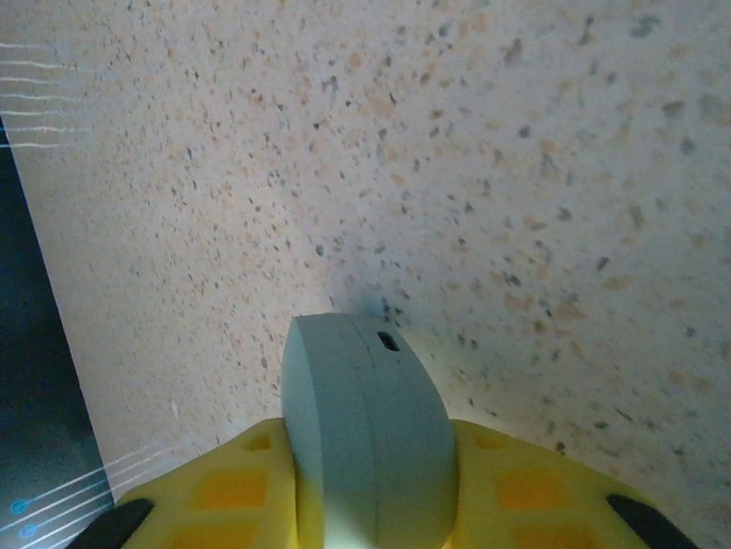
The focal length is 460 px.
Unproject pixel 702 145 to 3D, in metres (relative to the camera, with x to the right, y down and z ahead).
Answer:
(0.046, -0.017, 0.061)

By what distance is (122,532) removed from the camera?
0.183 feet

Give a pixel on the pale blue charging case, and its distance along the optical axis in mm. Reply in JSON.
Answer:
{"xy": [367, 426], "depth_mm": 70}

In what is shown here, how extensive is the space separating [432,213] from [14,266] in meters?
0.63

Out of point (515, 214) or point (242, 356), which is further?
point (242, 356)

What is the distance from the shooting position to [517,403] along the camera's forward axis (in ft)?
0.30

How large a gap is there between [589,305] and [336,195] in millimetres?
66

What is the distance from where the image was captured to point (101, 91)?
0.23 meters

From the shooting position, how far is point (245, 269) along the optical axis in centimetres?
16.4

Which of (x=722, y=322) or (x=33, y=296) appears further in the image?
(x=33, y=296)

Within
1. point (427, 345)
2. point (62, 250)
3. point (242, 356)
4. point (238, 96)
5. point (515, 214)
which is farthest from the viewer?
point (62, 250)

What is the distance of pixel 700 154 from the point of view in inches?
2.41

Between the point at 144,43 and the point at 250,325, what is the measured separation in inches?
4.72

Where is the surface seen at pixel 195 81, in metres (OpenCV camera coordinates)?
(-0.059, -0.067, 0.158)

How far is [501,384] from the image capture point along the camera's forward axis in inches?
3.72

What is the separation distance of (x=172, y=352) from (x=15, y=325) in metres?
0.44

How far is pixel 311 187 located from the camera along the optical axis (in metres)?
0.12

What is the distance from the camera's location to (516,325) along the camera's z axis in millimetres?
89
